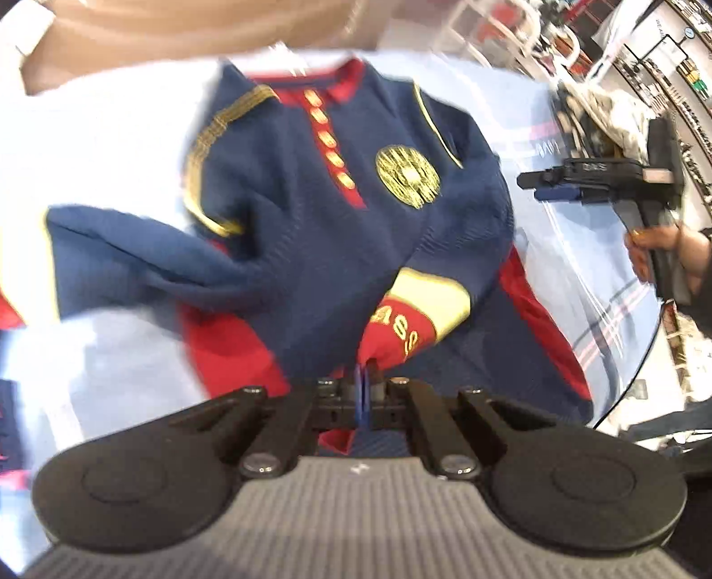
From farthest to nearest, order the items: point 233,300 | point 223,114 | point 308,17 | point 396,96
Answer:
point 308,17 > point 396,96 > point 223,114 > point 233,300

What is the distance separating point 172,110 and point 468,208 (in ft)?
1.126

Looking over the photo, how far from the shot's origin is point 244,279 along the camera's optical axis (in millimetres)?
216

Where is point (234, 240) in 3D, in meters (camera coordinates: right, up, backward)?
(-0.091, 0.037, -0.237)

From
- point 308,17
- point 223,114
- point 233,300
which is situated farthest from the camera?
point 308,17

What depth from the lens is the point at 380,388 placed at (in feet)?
0.353

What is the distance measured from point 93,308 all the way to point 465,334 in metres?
0.333

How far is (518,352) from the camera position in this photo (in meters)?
0.326

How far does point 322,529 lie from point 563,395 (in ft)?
1.242

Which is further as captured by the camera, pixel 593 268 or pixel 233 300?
pixel 593 268

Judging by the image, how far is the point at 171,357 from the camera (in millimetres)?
219

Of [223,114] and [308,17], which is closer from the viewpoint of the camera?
[223,114]

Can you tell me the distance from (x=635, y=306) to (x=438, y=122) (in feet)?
1.572

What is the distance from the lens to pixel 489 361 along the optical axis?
1.019 ft

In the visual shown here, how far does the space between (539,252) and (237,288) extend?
378 millimetres

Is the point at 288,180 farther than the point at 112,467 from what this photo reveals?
Yes

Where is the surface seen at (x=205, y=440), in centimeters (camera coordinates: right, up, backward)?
(-3.5, -3.5, -6.5)

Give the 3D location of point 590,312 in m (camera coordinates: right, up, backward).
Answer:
(0.347, -0.034, -0.404)

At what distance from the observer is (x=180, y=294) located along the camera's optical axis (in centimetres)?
20.8

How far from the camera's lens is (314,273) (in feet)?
0.904

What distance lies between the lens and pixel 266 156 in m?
0.276

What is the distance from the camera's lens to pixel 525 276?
0.366 m

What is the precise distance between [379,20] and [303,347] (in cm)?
119.2
